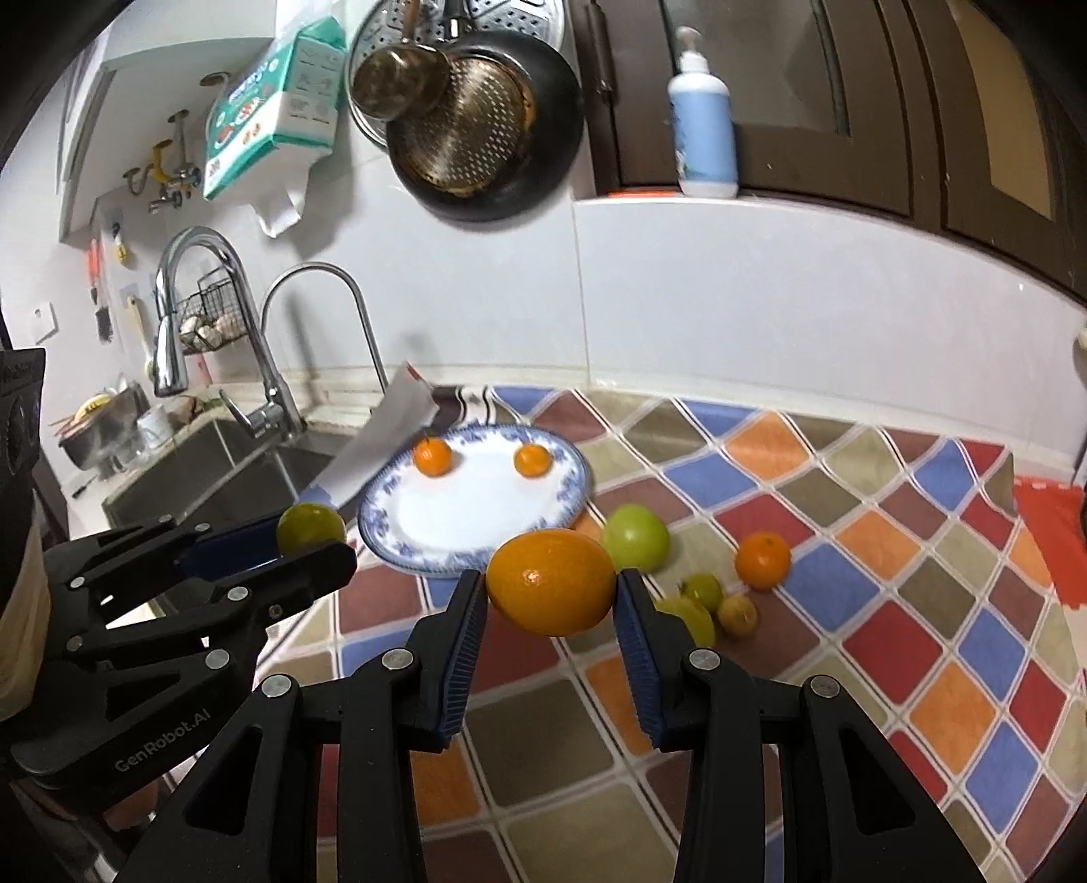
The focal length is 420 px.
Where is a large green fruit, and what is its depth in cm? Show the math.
Location: (636, 538)
Edges: (603, 533), (669, 542)
Size in pixels = √((669 - 603)² + (542 - 533)²) = 67 px
Real size ≈ 4.7 cm
Depth = focal length · real size / size in pixels = 420 · 4.7 / 67 = 29.5 cm
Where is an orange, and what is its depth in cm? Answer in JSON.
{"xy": [552, 581], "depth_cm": 11.1}
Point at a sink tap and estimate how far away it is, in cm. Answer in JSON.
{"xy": [280, 415], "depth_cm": 57.8}
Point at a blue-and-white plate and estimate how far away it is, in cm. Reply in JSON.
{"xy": [443, 526], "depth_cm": 35.9}
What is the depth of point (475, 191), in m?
0.347
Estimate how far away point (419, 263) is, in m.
0.457
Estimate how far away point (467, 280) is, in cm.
45.0
